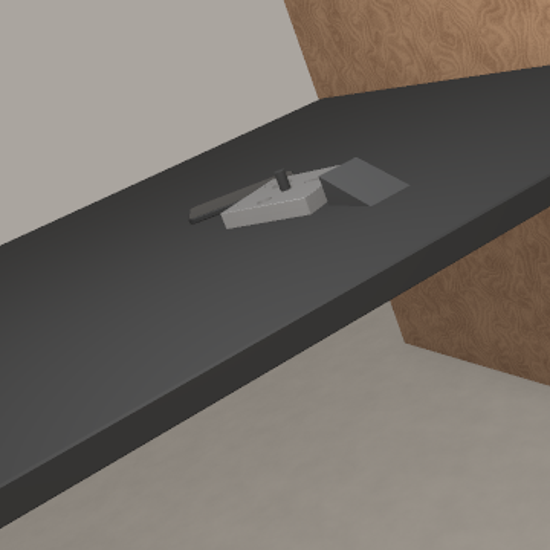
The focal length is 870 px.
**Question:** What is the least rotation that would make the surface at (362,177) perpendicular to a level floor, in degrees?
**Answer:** 67

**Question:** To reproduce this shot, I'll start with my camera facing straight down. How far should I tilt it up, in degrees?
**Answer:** 73

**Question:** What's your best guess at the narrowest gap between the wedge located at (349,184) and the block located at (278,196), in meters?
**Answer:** 0.01

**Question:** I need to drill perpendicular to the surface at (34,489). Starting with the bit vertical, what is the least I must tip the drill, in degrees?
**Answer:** 90

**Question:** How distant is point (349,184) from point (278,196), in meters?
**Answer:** 0.11

